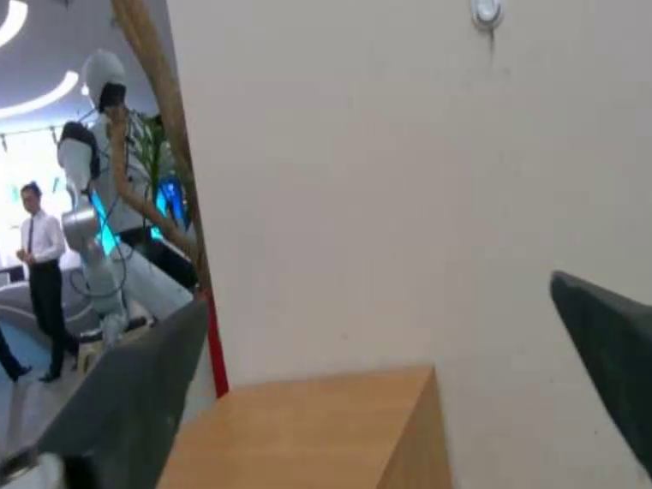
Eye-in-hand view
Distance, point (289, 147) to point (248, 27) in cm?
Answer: 17.7
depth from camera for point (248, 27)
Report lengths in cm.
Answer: 75.7
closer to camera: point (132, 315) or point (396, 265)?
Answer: point (396, 265)
